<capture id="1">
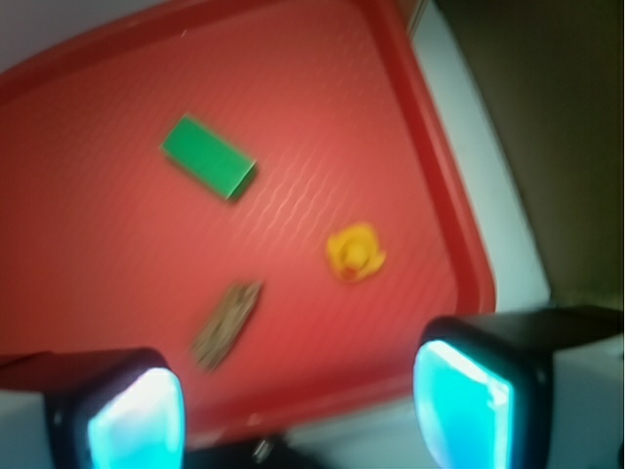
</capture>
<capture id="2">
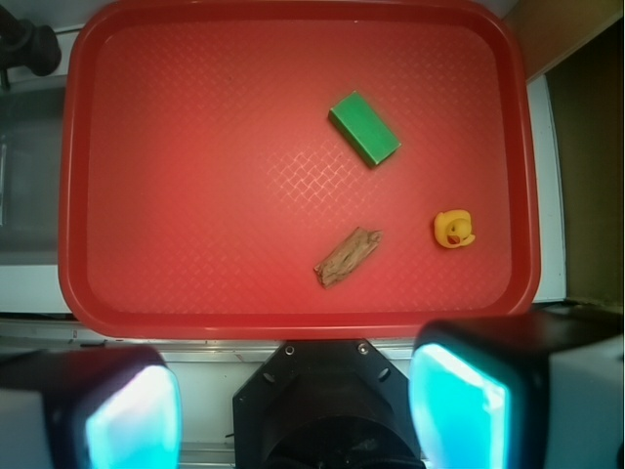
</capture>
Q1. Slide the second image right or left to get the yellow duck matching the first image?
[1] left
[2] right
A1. 1

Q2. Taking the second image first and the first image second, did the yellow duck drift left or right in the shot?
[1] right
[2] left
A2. 2

